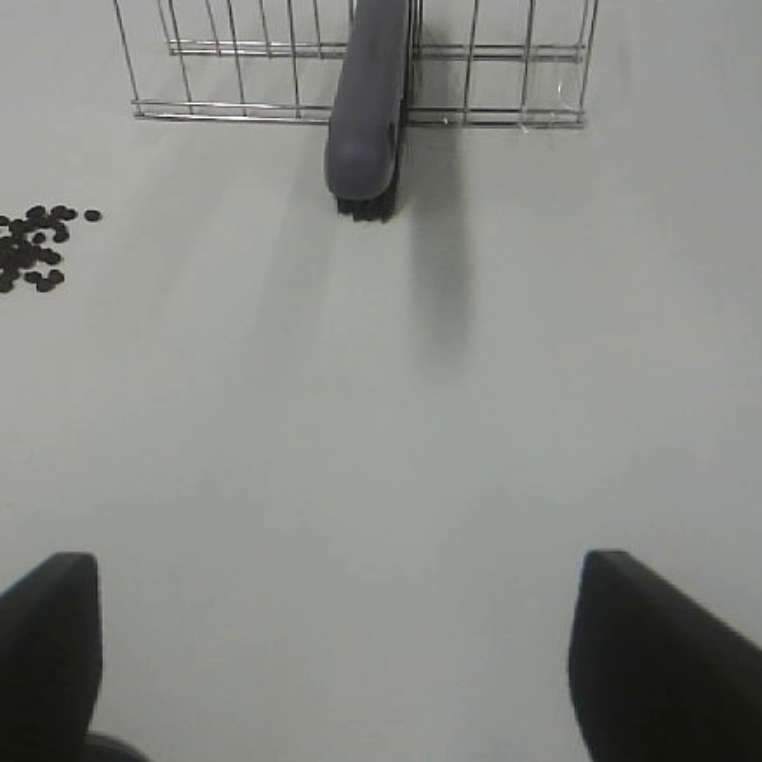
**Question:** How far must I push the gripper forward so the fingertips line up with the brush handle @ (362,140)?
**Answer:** 255 millimetres

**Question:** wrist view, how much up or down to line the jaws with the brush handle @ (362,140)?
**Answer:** Up by 41 millimetres

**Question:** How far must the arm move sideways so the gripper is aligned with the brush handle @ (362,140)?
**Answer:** Right by 16 millimetres

